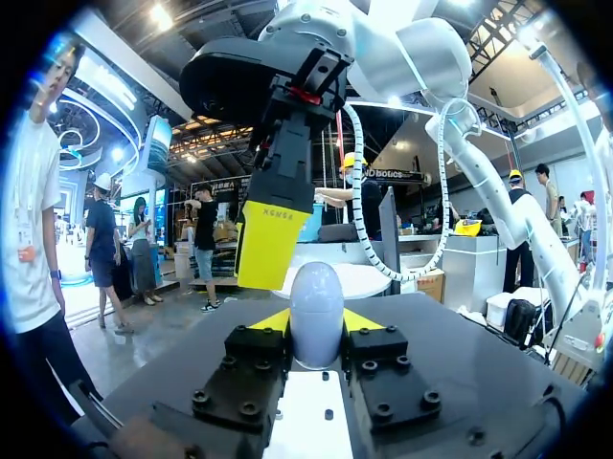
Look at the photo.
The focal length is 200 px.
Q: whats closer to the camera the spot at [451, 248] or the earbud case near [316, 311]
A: the earbud case near [316, 311]
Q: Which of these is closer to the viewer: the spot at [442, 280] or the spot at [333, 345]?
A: the spot at [333, 345]
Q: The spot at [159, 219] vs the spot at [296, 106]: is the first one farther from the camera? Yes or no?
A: yes
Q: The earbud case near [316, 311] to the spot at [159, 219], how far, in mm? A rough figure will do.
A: 7486 millimeters
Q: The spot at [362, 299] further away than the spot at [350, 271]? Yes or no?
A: no
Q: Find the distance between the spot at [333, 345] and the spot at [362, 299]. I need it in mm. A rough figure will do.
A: 579 millimeters
